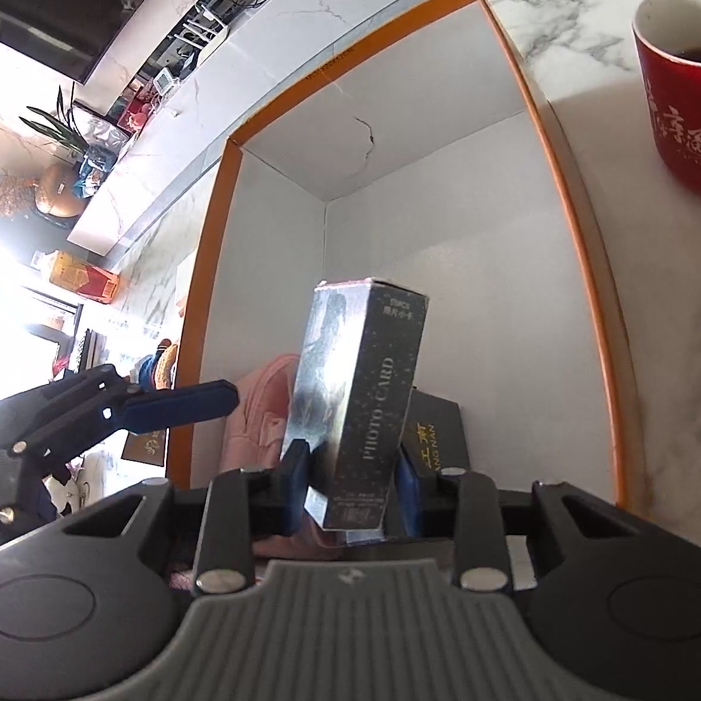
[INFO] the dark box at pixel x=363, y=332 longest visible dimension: 0.067 m
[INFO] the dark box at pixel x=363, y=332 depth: 0.114 m
